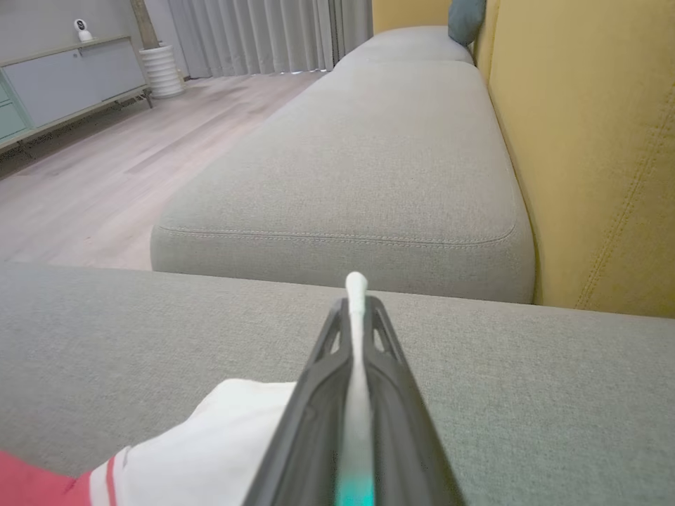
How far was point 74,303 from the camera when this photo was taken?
33.0 centimetres

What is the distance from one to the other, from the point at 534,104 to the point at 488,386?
492 mm

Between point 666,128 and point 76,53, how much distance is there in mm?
2968

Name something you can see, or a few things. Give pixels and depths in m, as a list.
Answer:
- yellow backrest (648,155): 0.269 m

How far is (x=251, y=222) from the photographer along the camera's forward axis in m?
0.486

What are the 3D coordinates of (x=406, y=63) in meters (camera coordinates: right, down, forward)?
(0.237, -0.652, 1.233)

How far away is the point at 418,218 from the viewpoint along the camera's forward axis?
0.437 m

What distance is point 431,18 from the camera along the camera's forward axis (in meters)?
2.149

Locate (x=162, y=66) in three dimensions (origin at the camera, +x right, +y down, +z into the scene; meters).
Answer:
(-1.433, -1.530, 2.991)

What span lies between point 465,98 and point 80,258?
4.022ft

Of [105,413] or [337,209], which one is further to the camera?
[337,209]

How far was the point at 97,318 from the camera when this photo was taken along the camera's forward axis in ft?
1.001

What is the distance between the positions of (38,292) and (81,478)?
0.267 m

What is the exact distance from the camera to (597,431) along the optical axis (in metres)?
0.171

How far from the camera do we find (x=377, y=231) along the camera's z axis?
0.437 metres

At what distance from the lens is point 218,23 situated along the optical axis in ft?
11.260

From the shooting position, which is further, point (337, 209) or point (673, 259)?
point (337, 209)

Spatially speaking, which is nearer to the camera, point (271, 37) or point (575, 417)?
point (575, 417)
